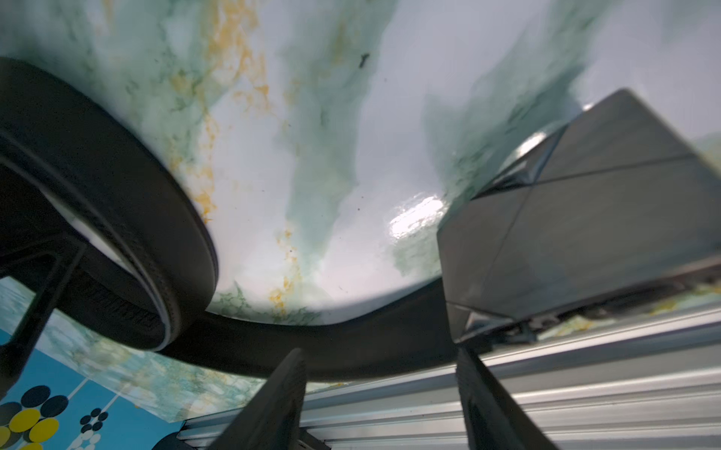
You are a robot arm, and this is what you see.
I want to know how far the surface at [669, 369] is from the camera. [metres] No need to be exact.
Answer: roughly 0.11 metres
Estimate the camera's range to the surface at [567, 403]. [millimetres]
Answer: roughly 142 millimetres
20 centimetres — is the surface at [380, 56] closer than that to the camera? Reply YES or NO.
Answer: YES
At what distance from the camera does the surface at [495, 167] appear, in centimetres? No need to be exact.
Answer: roughly 9 centimetres
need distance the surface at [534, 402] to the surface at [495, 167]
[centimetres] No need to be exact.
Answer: roughly 14 centimetres
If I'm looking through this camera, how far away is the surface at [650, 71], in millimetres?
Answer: roughly 67 millimetres
